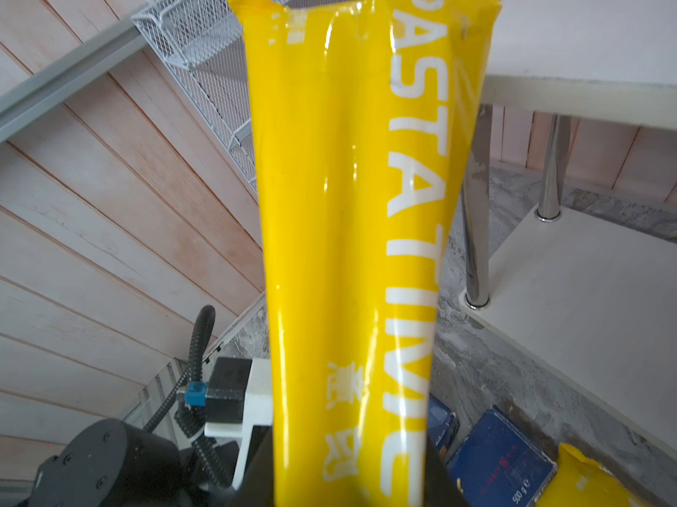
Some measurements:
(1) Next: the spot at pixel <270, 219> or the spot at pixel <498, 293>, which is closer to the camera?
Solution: The spot at pixel <270, 219>.
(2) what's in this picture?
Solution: A yellow PASTATIME bag is held up close to the camera, with a white shelf unit, wood-paneled walls and some blue boxes on the floor behind it.
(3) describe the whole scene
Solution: A shiny yellow bag with white lettering fills the middle of the view, with black and white robot hardware and a ribbed cable at the lower left. Behind it are pinkish-white wood-plank walls, a wire basket, and a white shelf unit with chrome legs on a gray marbled floor. Blue boxes and another yellow package lie on the floor at the bottom right.
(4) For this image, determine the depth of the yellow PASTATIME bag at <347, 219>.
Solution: 71 millimetres.
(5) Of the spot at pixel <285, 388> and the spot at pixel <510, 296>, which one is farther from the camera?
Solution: The spot at pixel <510, 296>.
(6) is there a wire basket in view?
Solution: Yes, there's a wire mesh basket near the top.
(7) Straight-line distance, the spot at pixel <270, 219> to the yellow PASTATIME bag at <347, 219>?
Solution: 19 millimetres.
